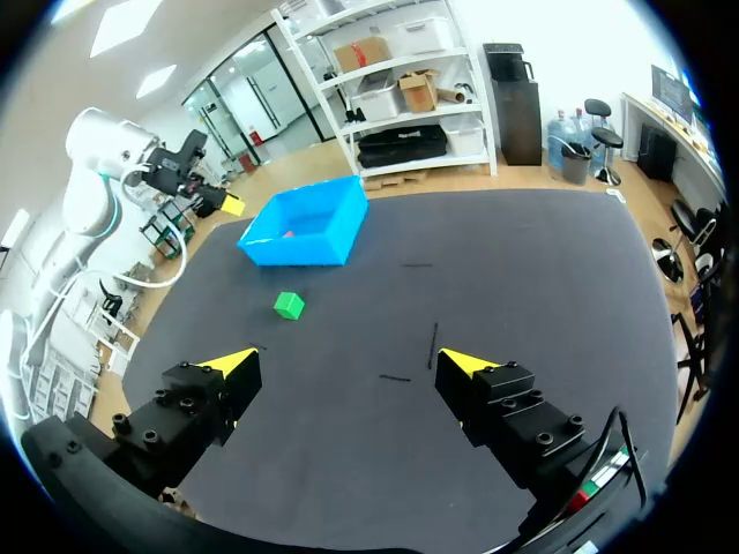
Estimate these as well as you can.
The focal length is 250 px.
farther object (point x=452, y=124 | point x=409, y=91) ... point x=452, y=124
farther object (point x=392, y=172 | point x=283, y=159) ... point x=283, y=159
farther object (point x=325, y=194 | point x=365, y=372) ... point x=325, y=194
viewer distance to point x=370, y=396 ... 0.8ft
true distance point x=325, y=194 to point x=392, y=172 ... 5.3ft
